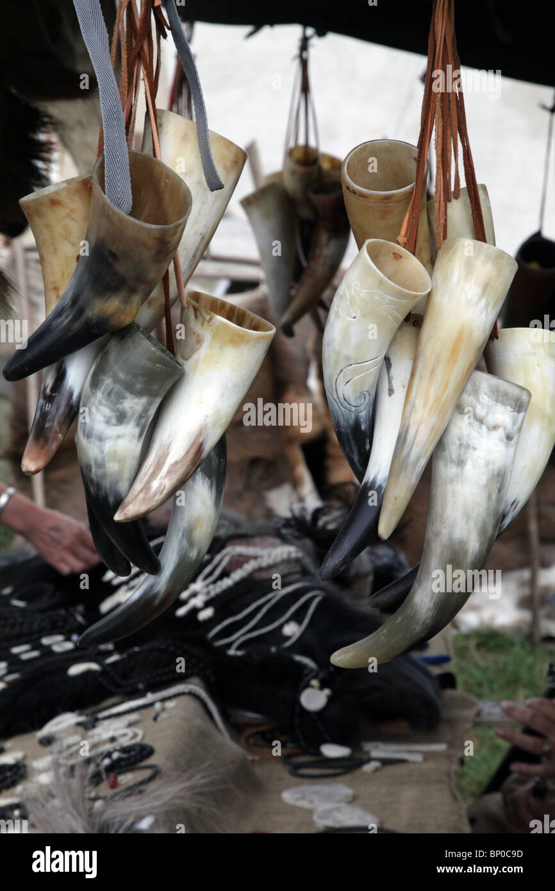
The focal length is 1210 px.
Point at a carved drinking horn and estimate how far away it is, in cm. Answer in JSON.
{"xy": [454, 516], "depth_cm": 106.9}
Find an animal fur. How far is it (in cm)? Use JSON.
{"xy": [127, 811], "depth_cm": 157.4}
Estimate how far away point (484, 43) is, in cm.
180.2
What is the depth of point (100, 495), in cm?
108.2
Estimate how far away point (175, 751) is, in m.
1.728
